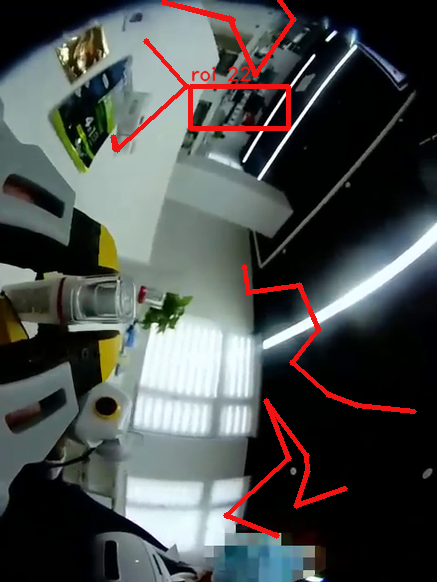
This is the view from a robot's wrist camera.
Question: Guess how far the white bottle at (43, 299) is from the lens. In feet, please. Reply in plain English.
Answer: Judging by eye, the white bottle at (43, 299) is 0.3 feet from the camera.

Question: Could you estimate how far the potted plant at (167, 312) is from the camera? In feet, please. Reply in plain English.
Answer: The potted plant at (167, 312) is at a depth of 3.7 feet.

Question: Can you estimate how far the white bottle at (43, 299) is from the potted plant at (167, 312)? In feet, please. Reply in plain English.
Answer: The segment joining the potted plant at (167, 312) and the white bottle at (43, 299) has a length of 3.4 feet.

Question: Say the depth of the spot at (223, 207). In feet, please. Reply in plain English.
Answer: In this image, the depth of the spot at (223, 207) is roughly 9.2 feet.

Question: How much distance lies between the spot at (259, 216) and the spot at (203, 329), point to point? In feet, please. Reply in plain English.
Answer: A string stretched from the spot at (259, 216) to the spot at (203, 329) would measure 6.6 feet.

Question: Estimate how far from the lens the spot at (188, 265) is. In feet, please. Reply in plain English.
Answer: The spot at (188, 265) is at a depth of 10.3 feet.

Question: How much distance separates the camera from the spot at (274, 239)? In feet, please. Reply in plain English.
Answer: The spot at (274, 239) lies at roughly 10.9 feet from the camera.

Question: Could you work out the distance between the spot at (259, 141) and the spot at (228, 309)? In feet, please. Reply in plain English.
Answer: Taking depth into account, the spot at (259, 141) and the spot at (228, 309) are 15.9 feet apart.

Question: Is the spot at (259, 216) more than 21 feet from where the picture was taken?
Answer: no

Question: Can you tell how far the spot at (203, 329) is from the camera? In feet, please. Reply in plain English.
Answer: The picture puts the spot at (203, 329) at a depth of 9.1 feet.

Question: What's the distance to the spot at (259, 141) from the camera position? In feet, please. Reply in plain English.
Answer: The distance between the camera and the spot at (259, 141) comes out to 12.9 feet.

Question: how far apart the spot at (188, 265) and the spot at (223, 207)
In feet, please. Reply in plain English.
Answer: The spot at (223, 207) lies at a distance from the spot at (188, 265) of about 3.6 feet.

